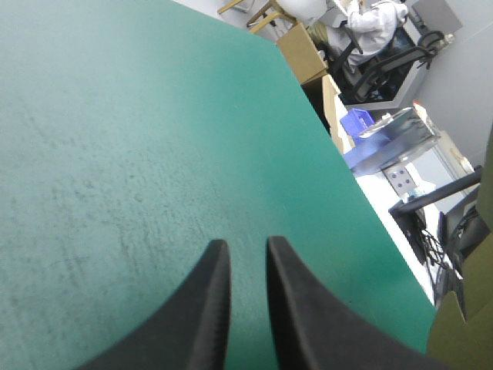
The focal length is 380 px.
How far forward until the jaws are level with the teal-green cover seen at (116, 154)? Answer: about 27.4 cm
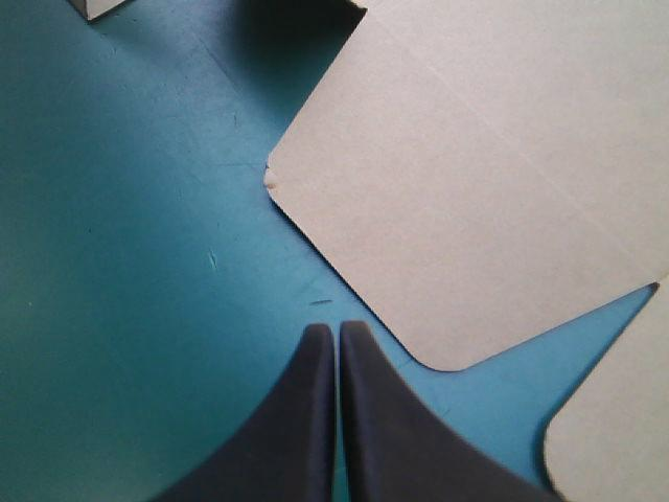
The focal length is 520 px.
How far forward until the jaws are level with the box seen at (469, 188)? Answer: about 12.5 cm
